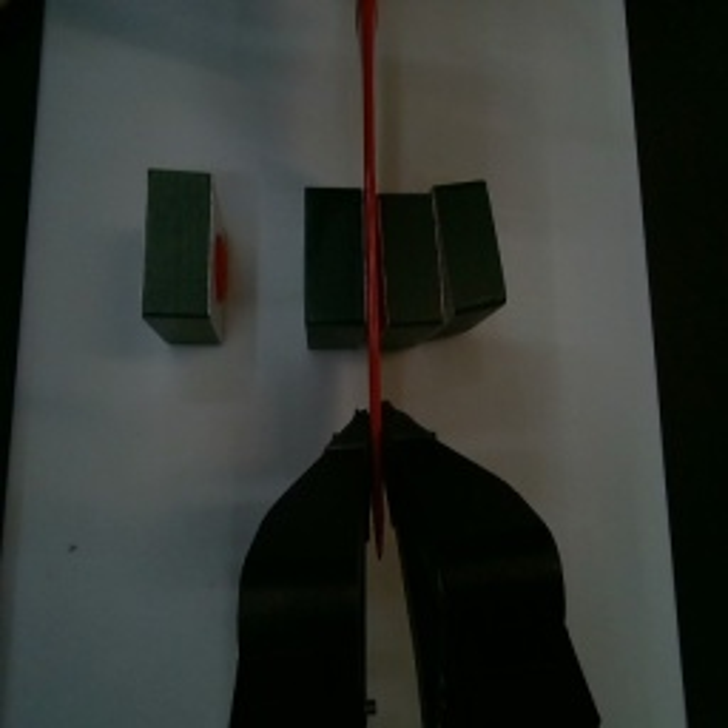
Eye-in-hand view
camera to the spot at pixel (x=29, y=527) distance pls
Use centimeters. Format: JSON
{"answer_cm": 13.8}
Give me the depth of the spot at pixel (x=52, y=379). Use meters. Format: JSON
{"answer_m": 0.144}
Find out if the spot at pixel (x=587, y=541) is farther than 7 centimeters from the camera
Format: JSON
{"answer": true}
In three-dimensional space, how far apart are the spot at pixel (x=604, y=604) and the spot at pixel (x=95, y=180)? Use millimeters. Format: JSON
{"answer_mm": 218}
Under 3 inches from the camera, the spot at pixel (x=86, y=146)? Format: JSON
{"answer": false}
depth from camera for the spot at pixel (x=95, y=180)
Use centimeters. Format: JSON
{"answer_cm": 15.4}
